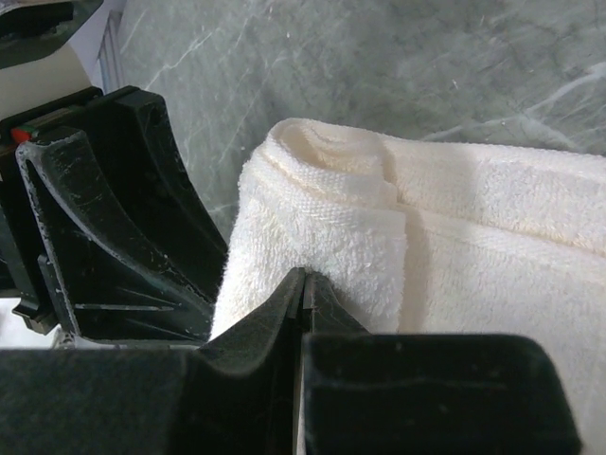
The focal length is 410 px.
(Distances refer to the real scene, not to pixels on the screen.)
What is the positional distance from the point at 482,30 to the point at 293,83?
0.111 metres

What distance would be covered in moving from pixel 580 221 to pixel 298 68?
0.160m

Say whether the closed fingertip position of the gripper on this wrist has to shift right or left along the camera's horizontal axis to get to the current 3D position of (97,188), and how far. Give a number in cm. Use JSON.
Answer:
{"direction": "left", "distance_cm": 8.1}

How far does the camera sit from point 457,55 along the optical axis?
0.475 ft

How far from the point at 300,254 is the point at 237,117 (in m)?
0.159

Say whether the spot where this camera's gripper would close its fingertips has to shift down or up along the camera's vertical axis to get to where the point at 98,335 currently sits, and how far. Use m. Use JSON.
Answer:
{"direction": "down", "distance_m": 0.032}

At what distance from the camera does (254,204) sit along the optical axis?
0.527 ft

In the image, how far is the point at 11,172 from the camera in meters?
0.153

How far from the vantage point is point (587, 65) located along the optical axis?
0.112 meters

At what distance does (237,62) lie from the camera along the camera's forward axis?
27.4 centimetres

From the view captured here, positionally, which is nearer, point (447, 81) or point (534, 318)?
point (534, 318)

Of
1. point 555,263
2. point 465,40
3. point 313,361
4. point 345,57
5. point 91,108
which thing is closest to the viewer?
point 313,361

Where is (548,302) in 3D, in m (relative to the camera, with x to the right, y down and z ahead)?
(0.071, 0.022, 0.114)

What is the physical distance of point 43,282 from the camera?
18.4cm

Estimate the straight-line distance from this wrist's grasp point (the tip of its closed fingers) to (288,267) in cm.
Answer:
0.8

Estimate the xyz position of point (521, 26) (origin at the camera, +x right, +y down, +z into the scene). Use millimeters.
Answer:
(70, -64, 126)

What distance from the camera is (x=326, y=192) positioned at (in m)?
0.143

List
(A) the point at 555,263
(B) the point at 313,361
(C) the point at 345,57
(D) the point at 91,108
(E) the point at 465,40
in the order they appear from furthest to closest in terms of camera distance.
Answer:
1. (C) the point at 345,57
2. (D) the point at 91,108
3. (E) the point at 465,40
4. (A) the point at 555,263
5. (B) the point at 313,361

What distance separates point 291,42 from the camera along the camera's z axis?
0.741ft

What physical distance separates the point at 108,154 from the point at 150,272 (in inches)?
2.19

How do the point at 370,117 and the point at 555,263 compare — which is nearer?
the point at 555,263

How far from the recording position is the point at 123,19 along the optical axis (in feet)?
1.619

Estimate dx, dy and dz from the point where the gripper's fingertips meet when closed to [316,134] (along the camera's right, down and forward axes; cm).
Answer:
(0.3, -5.3, 0.3)

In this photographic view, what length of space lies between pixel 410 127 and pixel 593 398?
0.109 metres

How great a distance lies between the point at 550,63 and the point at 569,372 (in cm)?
9.0

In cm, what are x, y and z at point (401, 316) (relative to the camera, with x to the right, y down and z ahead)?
(3.7, 3.3, 15.1)

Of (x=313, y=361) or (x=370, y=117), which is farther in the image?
(x=370, y=117)
